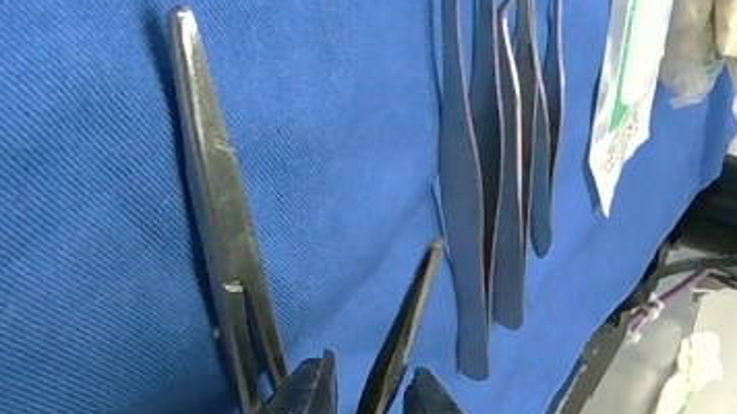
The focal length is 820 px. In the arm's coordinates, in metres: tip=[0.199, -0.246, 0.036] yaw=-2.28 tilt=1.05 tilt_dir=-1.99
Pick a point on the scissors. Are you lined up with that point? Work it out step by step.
Scissors: at (218, 197)
Spot straight below the gripper: (290, 352)
Offset right in the image ~ -0.017 m
Offset up in the image ~ 0.043 m
Image right, in the arm's axes = (cos(yaw), sin(yaw)) = (cos(-2.28), sin(-2.28)) = (-0.651, -0.759)
Image up, in the arm's axes = (-sin(yaw), cos(yaw)) = (0.759, -0.651)
Move = offset right * image right + offset up * image up = -0.017 * (-0.651, -0.759) + 0.043 * (0.759, -0.651) = (0.044, -0.015) m
New position = tip + move = (0.199, -0.246) + (0.044, -0.015) = (0.243, -0.261) m
Distance to move = sqrt(0.044**2 + (-0.015)**2) = 0.046 m
Lined up (within 0.02 m)? 0.046 >= 0.02, so no
